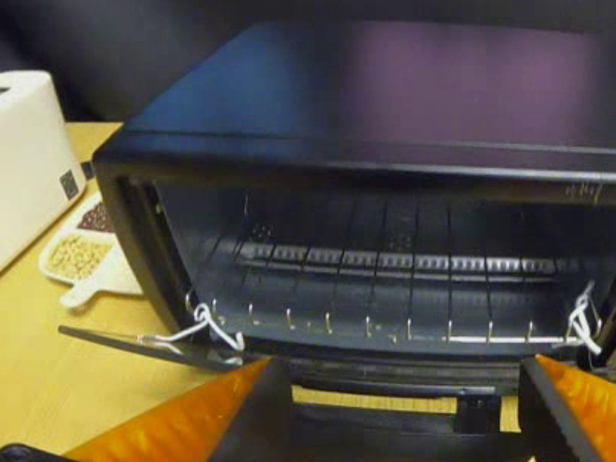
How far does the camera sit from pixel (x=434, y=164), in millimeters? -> Close to 172 millimeters.
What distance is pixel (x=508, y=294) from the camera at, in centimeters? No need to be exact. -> The depth is 30 centimeters.
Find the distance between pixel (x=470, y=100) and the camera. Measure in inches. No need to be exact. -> 8 inches or so.
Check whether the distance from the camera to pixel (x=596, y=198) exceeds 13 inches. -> No.
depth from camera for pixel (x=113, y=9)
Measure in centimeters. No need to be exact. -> Estimated at 62 centimeters.
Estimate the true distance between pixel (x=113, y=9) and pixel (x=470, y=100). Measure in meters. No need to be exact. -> My estimate is 0.61 meters.
